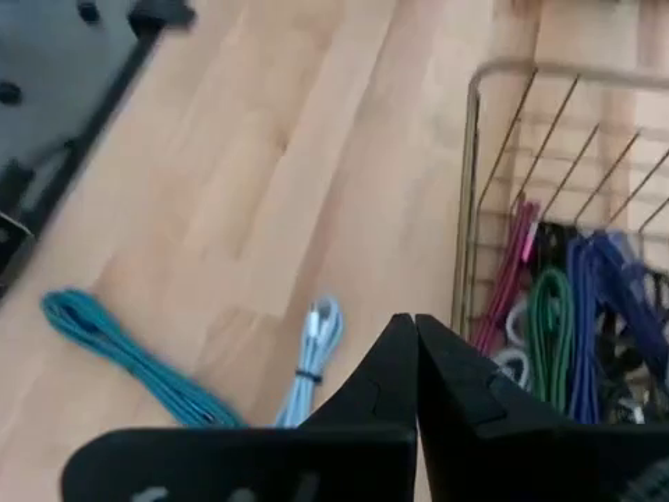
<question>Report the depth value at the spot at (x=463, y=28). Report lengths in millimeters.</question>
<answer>421</answer>
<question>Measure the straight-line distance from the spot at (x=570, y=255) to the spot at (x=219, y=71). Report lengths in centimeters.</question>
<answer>33.0</answer>
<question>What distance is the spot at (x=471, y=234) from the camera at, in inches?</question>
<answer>13.3</answer>
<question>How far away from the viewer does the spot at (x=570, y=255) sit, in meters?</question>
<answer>0.290</answer>
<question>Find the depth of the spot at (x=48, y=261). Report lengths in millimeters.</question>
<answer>351</answer>
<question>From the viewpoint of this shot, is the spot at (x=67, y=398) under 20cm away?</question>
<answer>Nope</answer>
